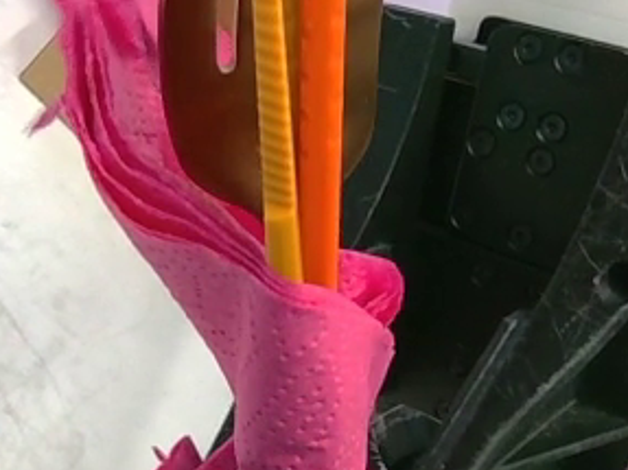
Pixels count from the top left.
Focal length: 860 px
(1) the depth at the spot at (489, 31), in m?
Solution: 0.202 m
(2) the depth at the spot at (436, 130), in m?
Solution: 0.205 m
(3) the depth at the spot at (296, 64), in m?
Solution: 0.099 m
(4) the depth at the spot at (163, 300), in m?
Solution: 0.556 m
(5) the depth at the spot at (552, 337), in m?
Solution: 0.160 m
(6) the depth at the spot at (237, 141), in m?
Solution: 0.109 m
